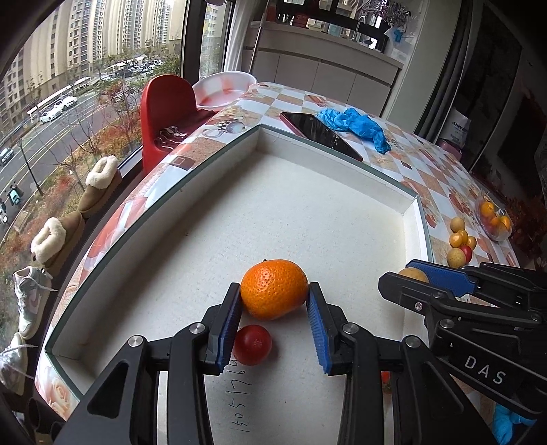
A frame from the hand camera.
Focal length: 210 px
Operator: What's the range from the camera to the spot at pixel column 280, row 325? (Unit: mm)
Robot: 123 millimeters
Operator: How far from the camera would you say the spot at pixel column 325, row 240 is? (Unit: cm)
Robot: 17.5 centimeters
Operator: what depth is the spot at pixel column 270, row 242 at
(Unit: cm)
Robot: 16.3 centimeters
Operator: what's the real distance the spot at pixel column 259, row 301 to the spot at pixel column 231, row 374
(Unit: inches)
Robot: 1.9 inches
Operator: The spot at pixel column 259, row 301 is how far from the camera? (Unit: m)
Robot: 0.100 meters
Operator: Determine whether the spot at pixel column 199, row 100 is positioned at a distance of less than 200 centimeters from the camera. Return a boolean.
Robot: true
